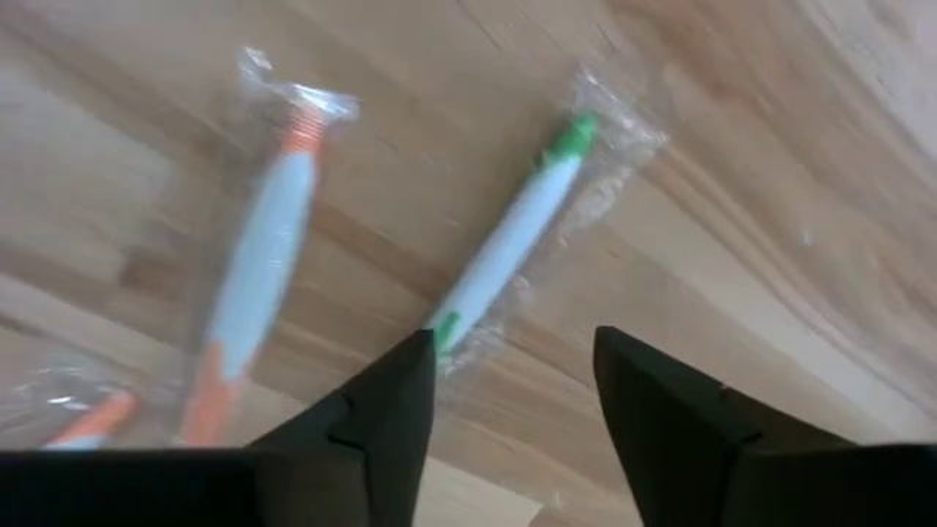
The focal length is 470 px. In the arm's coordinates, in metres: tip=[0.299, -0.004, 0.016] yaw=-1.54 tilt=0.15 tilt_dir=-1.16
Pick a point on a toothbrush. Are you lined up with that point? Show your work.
Toothbrush: at (508, 246)
Going straight down, the gripper lands at: (497, 304)
Offset right in the picture ≈ 0.003 m
Offset up in the picture ≈ 0.018 m
Picture right, in the arm's axes = (cos(yaw), sin(yaw)) = (cos(-1.54), sin(-1.54)) = (0.031, -1.000)
Picture up, in the arm's axes = (-sin(yaw), cos(yaw)) = (1.000, 0.031)
Move = offset right × picture right + offset up × picture up = 0.003 × (0.031, -1.000) + 0.018 × (1.000, 0.031) = (0.018, -0.002) m
Target = tip + move = (0.299, -0.004) + (0.018, -0.002) = (0.317, -0.006) m
Length of the move = √(0.018² + (-0.002)²) = 0.018 m
Lined up (within 0.02 m)? 0.018 < 0.02, so yes
